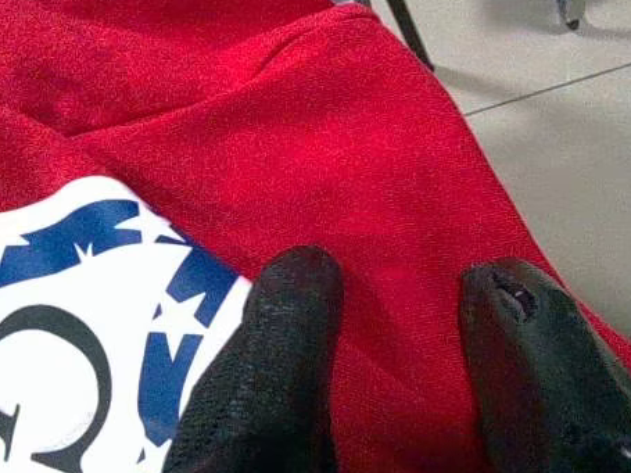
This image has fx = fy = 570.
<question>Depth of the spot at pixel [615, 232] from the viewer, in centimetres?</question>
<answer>70.1 cm.</answer>
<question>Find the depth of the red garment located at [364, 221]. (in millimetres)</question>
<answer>112 mm.</answer>
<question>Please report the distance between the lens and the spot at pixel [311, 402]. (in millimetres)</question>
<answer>65 mm.</answer>
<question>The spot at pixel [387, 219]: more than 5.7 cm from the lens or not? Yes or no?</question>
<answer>Yes.</answer>
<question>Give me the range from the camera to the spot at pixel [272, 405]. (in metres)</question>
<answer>0.062 m.</answer>
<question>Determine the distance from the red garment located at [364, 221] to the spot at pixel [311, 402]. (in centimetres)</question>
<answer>5.3 cm.</answer>
